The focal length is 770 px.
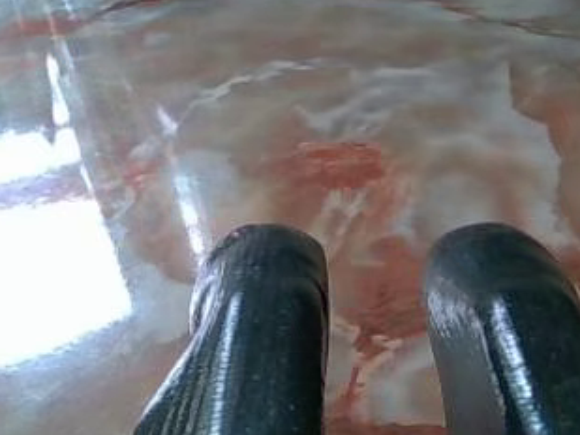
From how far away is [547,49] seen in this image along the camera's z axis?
1.206 feet

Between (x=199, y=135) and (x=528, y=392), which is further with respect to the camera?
(x=199, y=135)

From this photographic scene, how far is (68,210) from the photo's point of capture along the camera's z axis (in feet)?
0.93

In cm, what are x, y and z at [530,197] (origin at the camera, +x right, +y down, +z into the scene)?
(8.3, -0.7, 25.8)

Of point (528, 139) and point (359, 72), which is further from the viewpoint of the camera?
point (359, 72)

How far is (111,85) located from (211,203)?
136 mm

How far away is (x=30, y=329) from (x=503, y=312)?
0.18 metres

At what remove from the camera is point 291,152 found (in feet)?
1.00

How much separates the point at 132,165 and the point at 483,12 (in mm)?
226

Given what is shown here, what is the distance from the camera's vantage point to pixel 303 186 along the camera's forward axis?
0.28 metres

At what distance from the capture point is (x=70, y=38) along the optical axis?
0.45 m

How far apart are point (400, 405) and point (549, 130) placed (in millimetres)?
157

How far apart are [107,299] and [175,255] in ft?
0.09

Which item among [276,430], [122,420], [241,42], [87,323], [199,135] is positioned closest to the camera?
[276,430]

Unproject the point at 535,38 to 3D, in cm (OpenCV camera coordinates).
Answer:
(12.6, -9.2, 38.1)

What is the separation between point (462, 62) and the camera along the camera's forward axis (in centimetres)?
36.4

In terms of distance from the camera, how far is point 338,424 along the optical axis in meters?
0.18

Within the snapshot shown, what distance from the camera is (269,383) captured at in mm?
70

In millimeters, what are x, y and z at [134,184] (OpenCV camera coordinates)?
(-59, -13, 295)

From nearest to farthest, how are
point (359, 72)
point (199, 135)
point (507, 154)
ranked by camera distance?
point (507, 154), point (199, 135), point (359, 72)

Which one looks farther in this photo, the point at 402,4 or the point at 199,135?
the point at 402,4

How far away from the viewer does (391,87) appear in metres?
0.35

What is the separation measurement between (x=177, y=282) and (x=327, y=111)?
126mm
